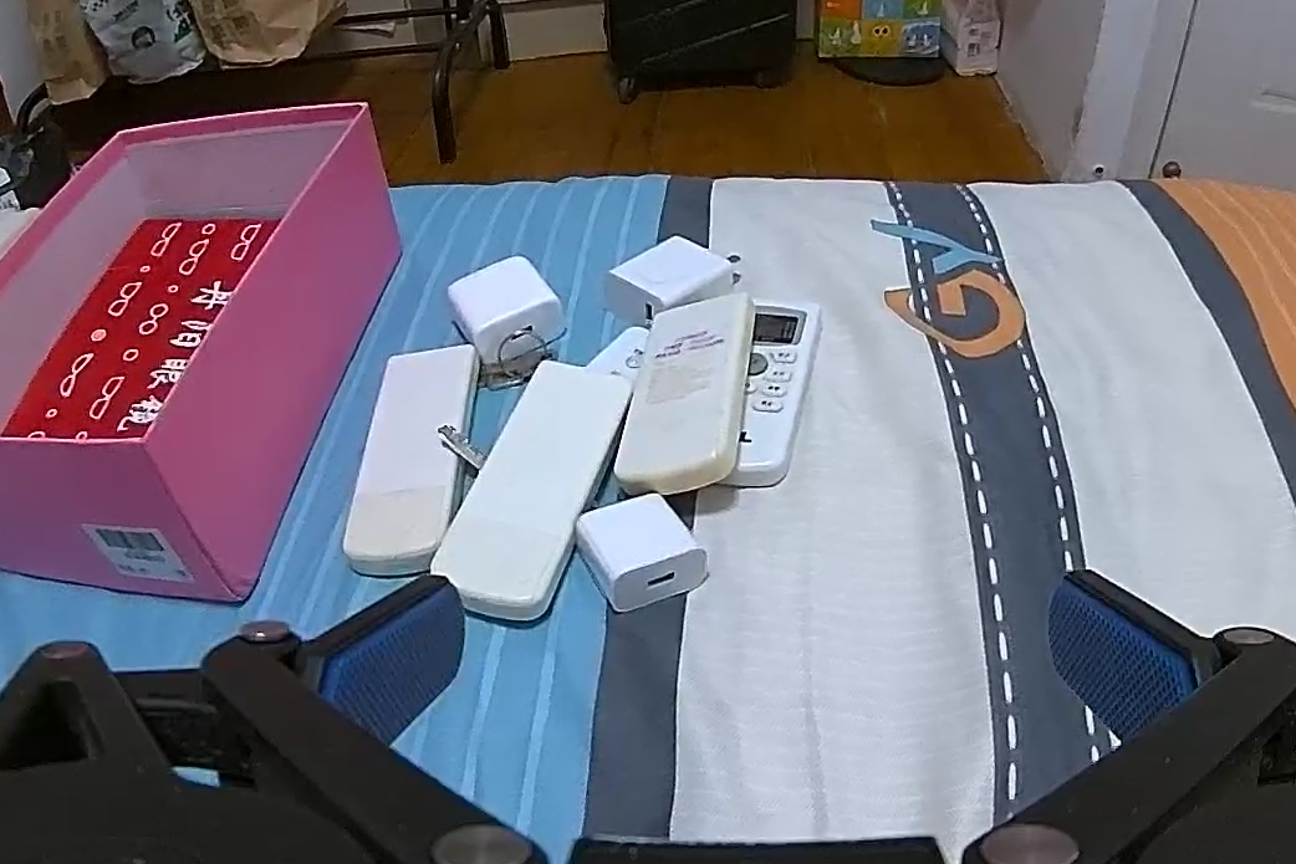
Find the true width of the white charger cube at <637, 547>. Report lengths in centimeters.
4.2 cm

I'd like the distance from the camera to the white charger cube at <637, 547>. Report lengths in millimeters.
350 mm

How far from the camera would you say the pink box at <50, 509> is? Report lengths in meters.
0.317 m

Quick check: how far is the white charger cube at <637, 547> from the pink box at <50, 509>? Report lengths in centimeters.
26.8 cm

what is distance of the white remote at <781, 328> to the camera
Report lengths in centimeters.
46.8 cm

